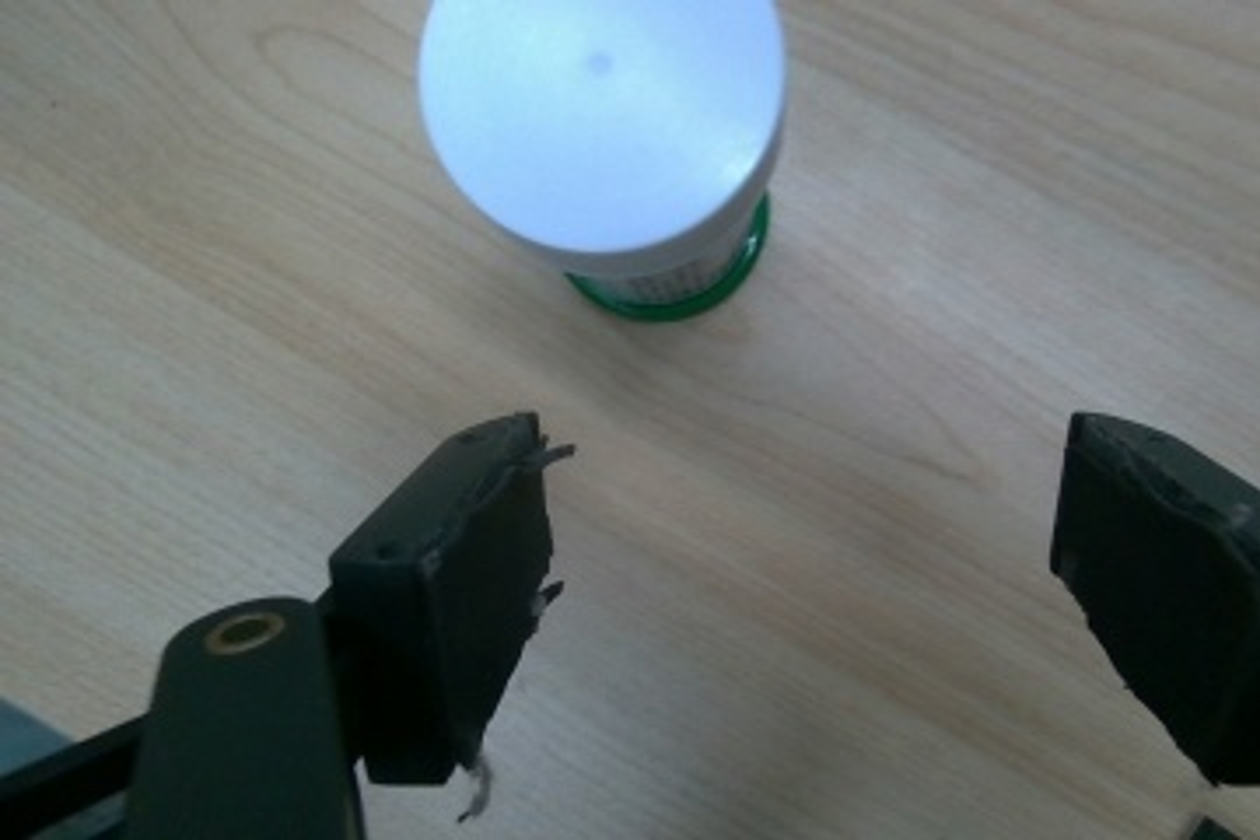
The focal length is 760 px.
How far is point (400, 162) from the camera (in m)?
0.136
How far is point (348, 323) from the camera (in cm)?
13.6
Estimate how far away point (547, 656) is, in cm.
13.5
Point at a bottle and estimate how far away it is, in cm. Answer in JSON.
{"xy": [600, 113], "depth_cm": 8.1}
